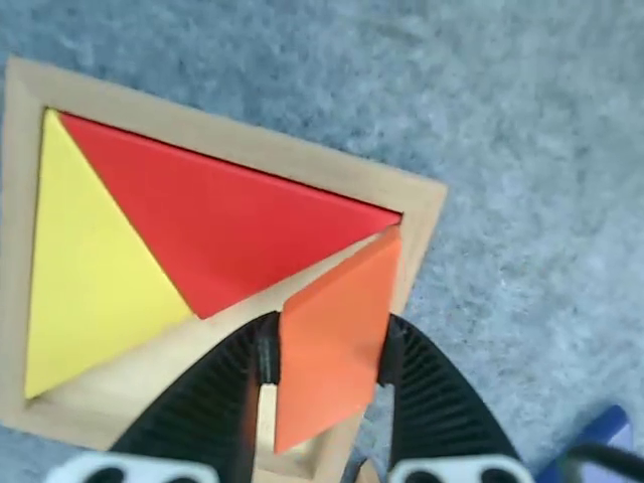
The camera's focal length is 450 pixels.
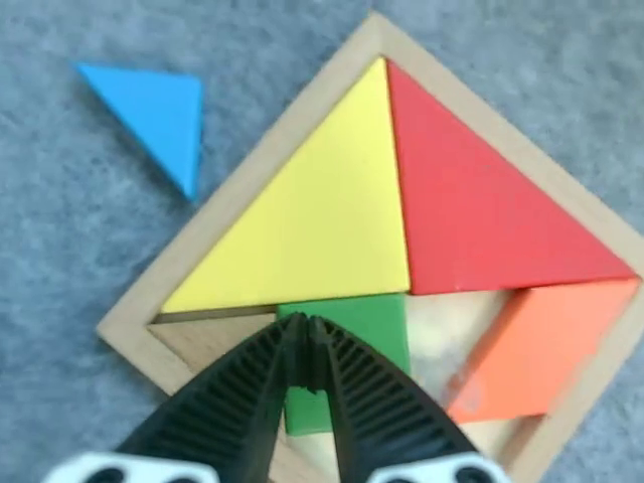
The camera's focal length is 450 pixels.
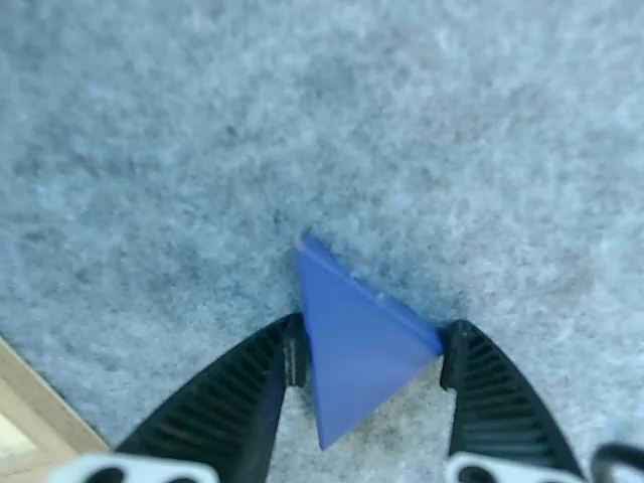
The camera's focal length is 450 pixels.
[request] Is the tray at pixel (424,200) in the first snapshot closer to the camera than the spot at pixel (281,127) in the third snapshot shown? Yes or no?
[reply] No.
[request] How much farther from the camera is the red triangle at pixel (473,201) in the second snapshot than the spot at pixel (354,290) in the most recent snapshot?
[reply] 2.7 cm.
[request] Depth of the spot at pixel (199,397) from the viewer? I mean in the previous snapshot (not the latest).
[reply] About 9.1 cm.
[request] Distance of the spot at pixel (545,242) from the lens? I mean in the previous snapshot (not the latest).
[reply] About 13.2 cm.
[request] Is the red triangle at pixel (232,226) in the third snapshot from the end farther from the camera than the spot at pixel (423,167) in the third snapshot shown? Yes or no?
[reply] Yes.
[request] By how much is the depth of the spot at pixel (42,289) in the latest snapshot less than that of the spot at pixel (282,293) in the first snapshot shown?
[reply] 3.0 cm.
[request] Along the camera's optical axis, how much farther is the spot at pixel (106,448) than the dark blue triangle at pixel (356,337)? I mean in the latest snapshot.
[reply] About 3.4 cm.
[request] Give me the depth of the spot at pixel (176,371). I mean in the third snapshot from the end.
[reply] About 15.4 cm.
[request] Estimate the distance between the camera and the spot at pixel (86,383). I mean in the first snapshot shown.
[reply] About 15.3 cm.
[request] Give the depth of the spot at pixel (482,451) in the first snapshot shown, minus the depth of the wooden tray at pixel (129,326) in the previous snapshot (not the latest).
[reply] -4.1 cm.
